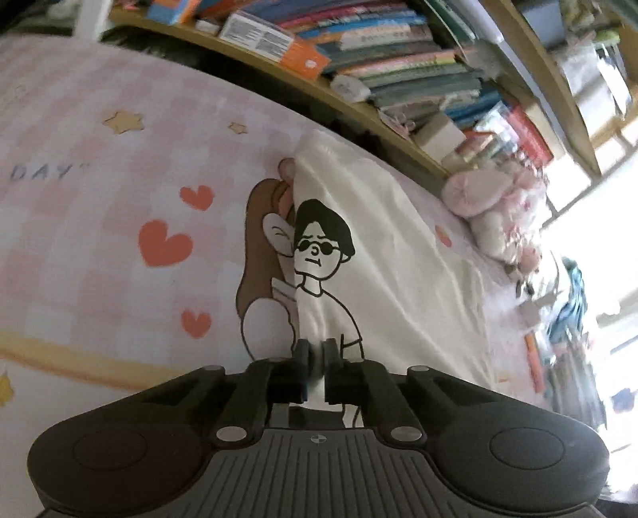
### Which is the more distant of point (236, 289) and point (489, 87)?
[A] point (489, 87)
[B] point (236, 289)
[A]

### Compute the depth of point (412, 71) in camera coordinates.
[A] 26.0 inches
[B] 14.8 inches
[C] 8.5 inches
[B]

### Can you measure point (412, 71) to point (179, 327)?
[A] 57.4 inches
[B] 39.5 inches
[C] 18.7 inches
[D] 27.1 inches
[C]

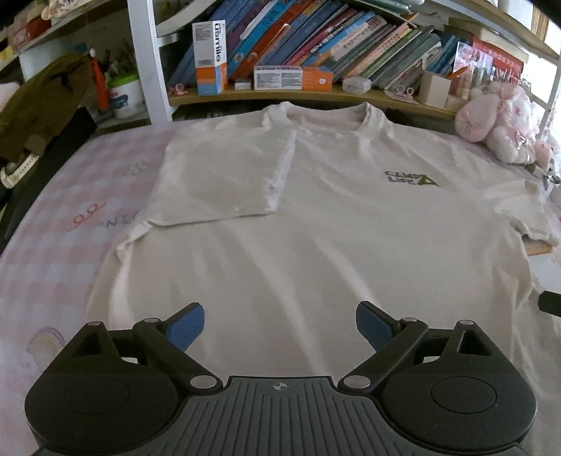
### Which is the more distant of point (61, 218) and point (408, 138)?
[A] point (408, 138)
[B] point (61, 218)
[A]

### Compute the depth of point (301, 125) in camera coordinates.
[A] 31.4 inches
[B] 21.9 inches
[C] 15.2 inches
[C]

### Can you measure point (301, 125) to point (61, 218)?
[A] 23.7 inches
[B] 9.6 inches
[C] 6.2 inches
[D] 15.1 inches
[D]

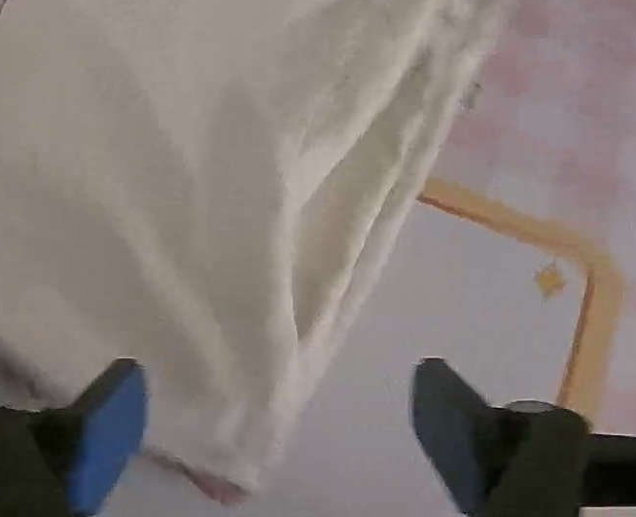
### Which is the more distant of point (442, 61) and point (253, 287)?
[A] point (253, 287)
[B] point (442, 61)
[B]

### Compute the depth of point (567, 380) in camera coordinates.
[A] 3.2 inches
[B] 9.3 inches
[C] 1.9 inches
[D] 5.5 inches
[B]

### Can you measure point (442, 61) to point (384, 232)?
[A] 4.3 inches
[B] 6.4 inches
[A]

